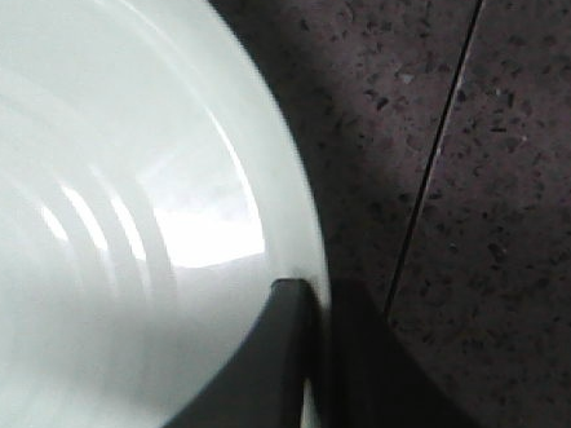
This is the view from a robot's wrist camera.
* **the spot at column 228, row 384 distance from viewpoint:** 8 cm
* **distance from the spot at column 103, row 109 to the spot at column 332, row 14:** 6 cm
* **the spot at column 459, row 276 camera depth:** 15 cm
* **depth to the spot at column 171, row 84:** 14 cm
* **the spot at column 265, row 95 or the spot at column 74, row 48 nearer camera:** the spot at column 265, row 95
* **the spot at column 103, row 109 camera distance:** 14 cm
